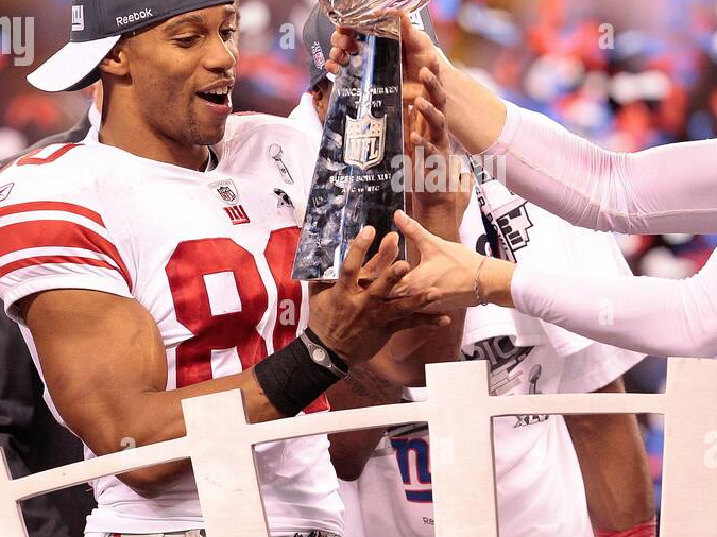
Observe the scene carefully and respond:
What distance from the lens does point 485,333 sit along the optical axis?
2.38m

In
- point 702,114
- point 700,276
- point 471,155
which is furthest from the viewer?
point 702,114

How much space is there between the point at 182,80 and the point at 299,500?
0.54 metres

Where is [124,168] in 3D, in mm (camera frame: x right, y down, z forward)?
(-284, -123, 1973)

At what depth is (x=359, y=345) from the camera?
71.2 inches

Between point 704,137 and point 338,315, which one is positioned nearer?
point 338,315

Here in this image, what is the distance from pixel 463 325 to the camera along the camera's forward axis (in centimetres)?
223

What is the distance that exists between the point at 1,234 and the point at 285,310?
348 millimetres

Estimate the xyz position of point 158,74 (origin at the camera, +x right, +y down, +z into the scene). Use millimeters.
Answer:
(-248, -242, 2011)

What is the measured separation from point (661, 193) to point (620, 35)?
6.39 feet

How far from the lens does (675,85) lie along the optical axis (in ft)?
13.1

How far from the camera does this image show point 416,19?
213 cm

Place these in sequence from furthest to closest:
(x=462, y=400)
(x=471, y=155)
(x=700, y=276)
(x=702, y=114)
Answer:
(x=702, y=114) → (x=471, y=155) → (x=700, y=276) → (x=462, y=400)

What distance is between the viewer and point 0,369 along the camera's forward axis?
260 centimetres

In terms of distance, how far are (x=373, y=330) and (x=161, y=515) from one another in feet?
1.10

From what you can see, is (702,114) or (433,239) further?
(702,114)

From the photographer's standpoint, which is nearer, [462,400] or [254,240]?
[462,400]

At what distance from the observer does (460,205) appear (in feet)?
6.57

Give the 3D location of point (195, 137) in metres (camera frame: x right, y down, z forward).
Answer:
(-0.20, -0.16, 2.02)

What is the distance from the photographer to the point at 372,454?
254cm

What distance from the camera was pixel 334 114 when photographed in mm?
1770

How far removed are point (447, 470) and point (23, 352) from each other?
4.31 feet

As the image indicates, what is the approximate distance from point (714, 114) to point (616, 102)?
25 cm
